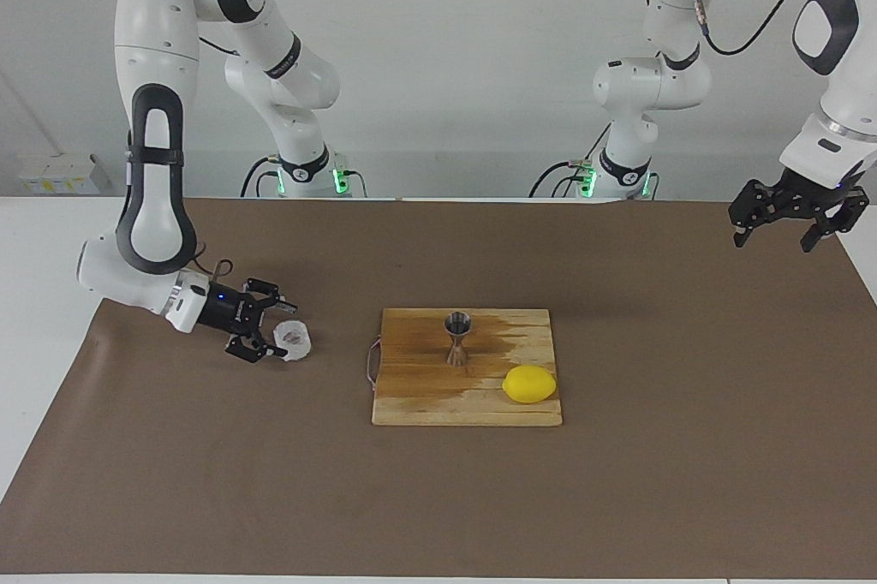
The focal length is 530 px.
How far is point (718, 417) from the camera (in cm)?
92.9
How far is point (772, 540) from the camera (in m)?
0.813
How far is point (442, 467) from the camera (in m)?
0.873
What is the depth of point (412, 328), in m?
1.014
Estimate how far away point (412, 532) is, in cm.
81.1
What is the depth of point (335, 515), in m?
0.826
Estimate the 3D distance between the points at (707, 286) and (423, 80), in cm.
109.1
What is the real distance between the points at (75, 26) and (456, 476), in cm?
166.6
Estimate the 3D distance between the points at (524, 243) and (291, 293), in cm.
51.2
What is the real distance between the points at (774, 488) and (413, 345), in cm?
65.6
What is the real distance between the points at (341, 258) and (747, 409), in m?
0.845
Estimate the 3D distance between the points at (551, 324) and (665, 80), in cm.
57.7
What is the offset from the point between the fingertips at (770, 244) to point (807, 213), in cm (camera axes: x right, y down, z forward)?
0.6, -3.2, -6.8
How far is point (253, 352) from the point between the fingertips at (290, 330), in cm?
9.3
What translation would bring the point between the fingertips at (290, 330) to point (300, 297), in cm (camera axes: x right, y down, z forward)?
-1.0, -6.2, 9.5
